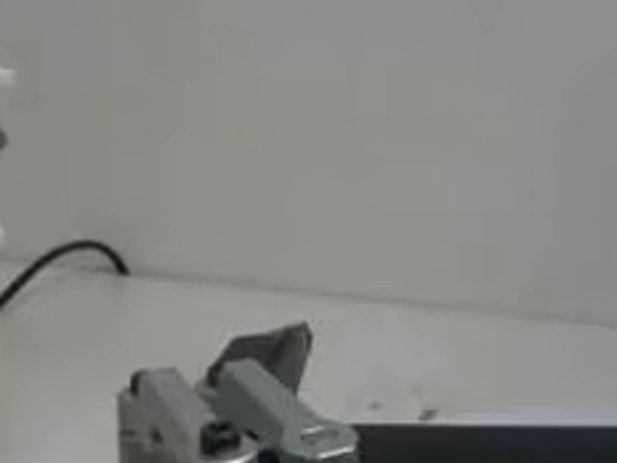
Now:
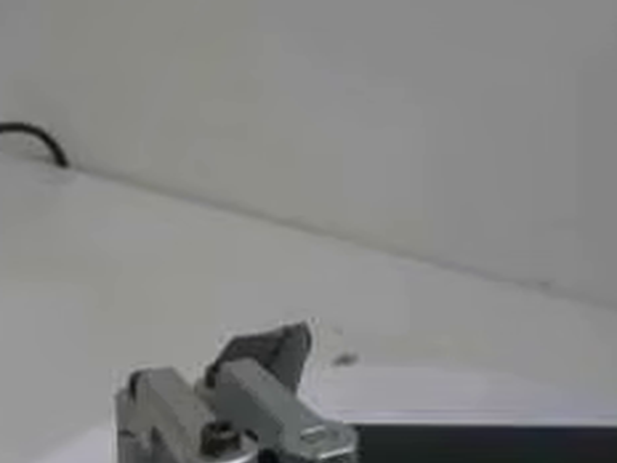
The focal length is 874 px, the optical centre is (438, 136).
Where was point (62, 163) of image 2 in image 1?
[122, 271]
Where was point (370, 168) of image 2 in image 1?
[411, 235]
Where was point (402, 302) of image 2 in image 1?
[463, 352]
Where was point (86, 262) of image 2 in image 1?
[173, 360]
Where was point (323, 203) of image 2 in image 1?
[371, 273]
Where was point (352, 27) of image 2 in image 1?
[376, 110]
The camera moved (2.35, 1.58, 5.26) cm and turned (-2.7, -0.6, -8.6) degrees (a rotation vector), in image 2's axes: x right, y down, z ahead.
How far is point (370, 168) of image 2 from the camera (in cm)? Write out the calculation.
Same point in image 1: (411, 235)
Lens distortion: small
With the camera's turn undone = (411, 235) rotated by (2.7, 0.6, 8.6) degrees = (409, 189)
Disparity in x = 409 - 370 = 39 px
Pixels from centre = 409 - 438 = -29 px
Depth = (focal length · move right - pixels from centre · move ahead) / disparity = (874 · 2.35 - (-29) · 5.26) / 39 = (2053.9 - (-152.54)) / 39 = 2206.44 / 39 = 56.6 cm
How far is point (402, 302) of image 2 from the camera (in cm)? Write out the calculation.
Same point in image 1: (463, 352)
Lens distortion: small
With the camera's turn undone = (463, 352) rotated by (2.7, 0.6, 8.6) degrees = (443, 311)
Disparity in x = 443 - 402 = 41 px
Pixels from centre = 443 - 438 = 5 px
Depth = (focal length · move right - pixels from centre · move ahead) / disparity = (874 · 2.35 - 5 · 5.26) / 41 = (2053.9 - 26.3) / 41 = 2027.6 / 41 = 49.5 cm
